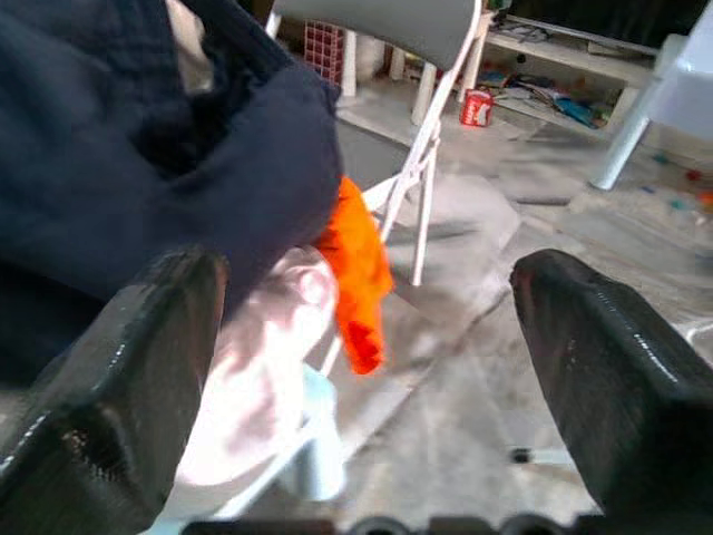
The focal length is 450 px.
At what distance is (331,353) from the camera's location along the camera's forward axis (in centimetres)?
88.0

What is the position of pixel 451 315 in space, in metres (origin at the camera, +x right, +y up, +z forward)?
(0.235, -0.130, 1.130)

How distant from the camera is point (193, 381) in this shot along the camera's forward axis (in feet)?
0.281

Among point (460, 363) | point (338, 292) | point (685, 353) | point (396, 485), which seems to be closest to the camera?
point (685, 353)

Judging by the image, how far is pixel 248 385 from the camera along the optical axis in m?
0.235

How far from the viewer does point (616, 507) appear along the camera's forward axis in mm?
68

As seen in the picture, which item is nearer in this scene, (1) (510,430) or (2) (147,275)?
(2) (147,275)

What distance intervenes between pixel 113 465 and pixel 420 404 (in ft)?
3.042

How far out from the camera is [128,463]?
6.3 cm

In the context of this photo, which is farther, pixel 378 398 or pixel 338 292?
pixel 378 398

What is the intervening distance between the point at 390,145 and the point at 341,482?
2.113ft

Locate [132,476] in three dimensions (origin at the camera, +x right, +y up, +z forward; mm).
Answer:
(-32, -30, 65)

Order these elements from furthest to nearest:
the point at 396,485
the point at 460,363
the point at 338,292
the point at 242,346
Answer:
1. the point at 460,363
2. the point at 396,485
3. the point at 338,292
4. the point at 242,346

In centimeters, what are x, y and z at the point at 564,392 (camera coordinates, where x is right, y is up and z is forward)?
(3.8, -2.4, 8.3)

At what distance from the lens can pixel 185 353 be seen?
8.0 centimetres

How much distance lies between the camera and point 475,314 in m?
1.143

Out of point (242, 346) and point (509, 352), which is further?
point (509, 352)

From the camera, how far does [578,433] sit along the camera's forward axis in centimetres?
7.8

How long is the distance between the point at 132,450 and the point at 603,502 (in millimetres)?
72

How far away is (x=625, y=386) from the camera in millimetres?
64

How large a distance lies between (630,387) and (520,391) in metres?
1.009

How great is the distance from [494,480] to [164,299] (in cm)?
90.3

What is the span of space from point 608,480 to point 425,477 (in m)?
0.840
